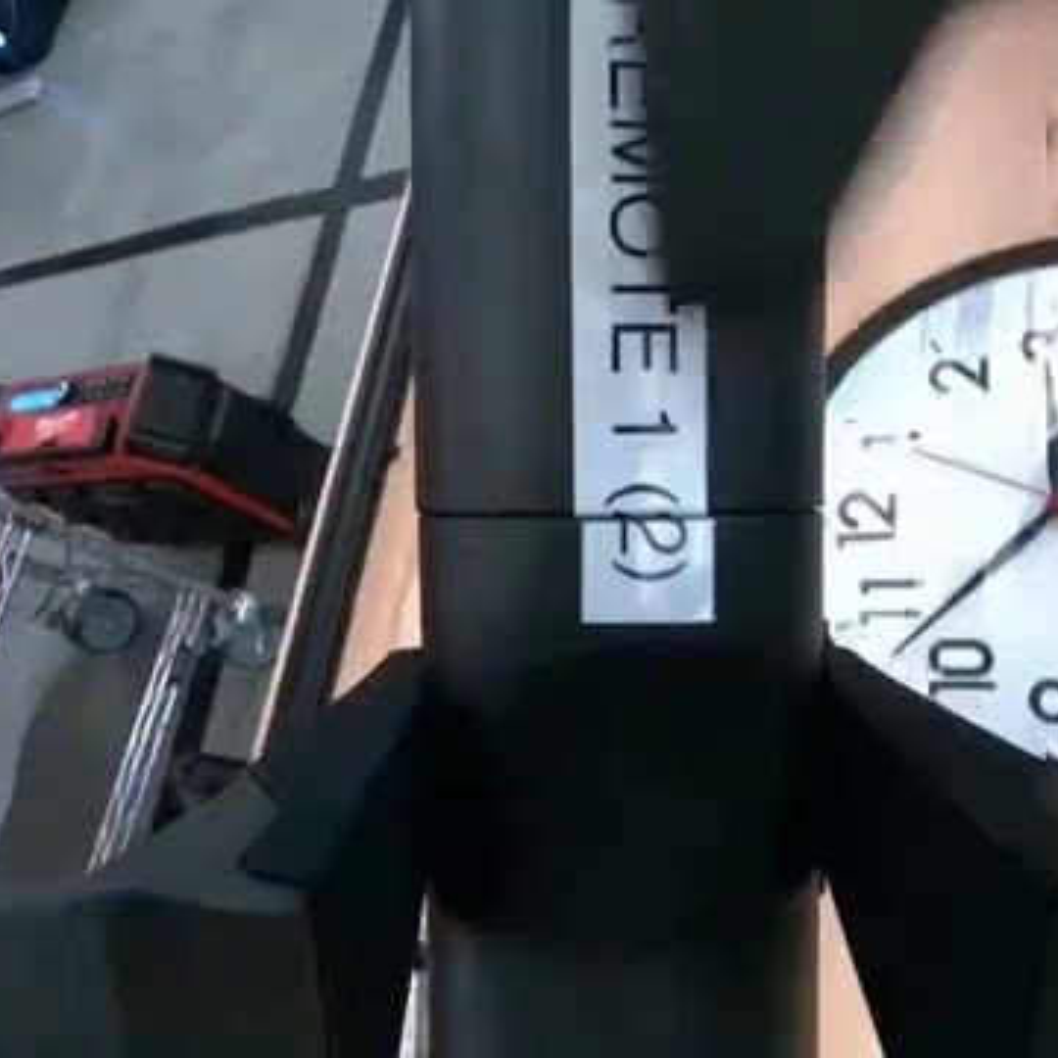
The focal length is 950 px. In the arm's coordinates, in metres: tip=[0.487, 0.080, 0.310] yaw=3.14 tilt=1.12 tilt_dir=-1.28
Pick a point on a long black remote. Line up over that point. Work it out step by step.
Long black remote: pixel (601, 442)
Going straight down, the gripper lands at: (624, 705)
Offset right in the picture ≈ 0.016 m, after correcting for the viewing angle (in raw pixels, the point is left of the landing spot)
Offset up in the picture ≈ 0.006 m
Picture right, in the arm's axes = (cos(yaw), sin(yaw)) = (cos(3.14), sin(3.14)) = (-1.000, 0.002)
Picture up, in the arm's axes = (-sin(yaw), cos(yaw)) = (-0.002, -1.000)
Move = offset right × picture right + offset up × picture up = 0.016 × (-1.000, 0.002) + 0.006 × (-0.002, -1.000) = (-0.016, -0.006) m
New position = tip + move = (0.487, 0.080) + (-0.016, -0.006) = (0.471, 0.074) m
Length of the move = √((-0.016)² + (-0.006)²) = 0.017 m
Already lined up (within 0.02 m)? 0.017 < 0.02, so yes
